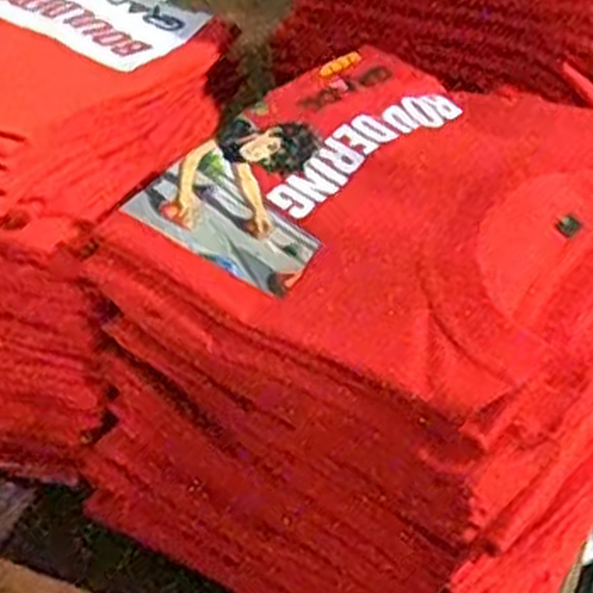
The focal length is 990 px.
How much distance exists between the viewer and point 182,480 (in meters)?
0.651

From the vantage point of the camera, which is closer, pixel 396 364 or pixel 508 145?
pixel 396 364

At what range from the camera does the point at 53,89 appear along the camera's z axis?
63.9 centimetres

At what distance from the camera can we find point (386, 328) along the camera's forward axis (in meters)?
0.457

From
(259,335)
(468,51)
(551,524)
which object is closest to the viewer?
(259,335)

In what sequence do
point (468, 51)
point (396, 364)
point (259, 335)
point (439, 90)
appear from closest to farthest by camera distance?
point (396, 364) < point (259, 335) < point (439, 90) < point (468, 51)

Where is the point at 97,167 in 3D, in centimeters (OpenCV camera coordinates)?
(-12.5, -8.1, 63.6)

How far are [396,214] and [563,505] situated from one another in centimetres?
19.9

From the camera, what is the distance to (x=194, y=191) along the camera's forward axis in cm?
57.3

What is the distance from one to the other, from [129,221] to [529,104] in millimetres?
243

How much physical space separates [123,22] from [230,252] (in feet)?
1.011

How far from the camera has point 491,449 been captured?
41.5 cm

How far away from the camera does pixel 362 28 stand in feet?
2.449

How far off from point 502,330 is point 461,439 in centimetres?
5.5

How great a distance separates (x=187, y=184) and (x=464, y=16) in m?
0.246

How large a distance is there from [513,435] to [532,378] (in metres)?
0.027

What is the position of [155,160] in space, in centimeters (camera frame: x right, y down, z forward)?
(-9.7, -9.3, 69.4)

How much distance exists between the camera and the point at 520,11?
66.0 centimetres

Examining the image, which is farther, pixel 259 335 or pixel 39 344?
pixel 39 344

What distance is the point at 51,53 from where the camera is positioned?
27.34 inches

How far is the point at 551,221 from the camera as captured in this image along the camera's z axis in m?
0.489

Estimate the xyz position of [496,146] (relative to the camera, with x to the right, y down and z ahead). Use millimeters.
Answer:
(110, -82, 542)
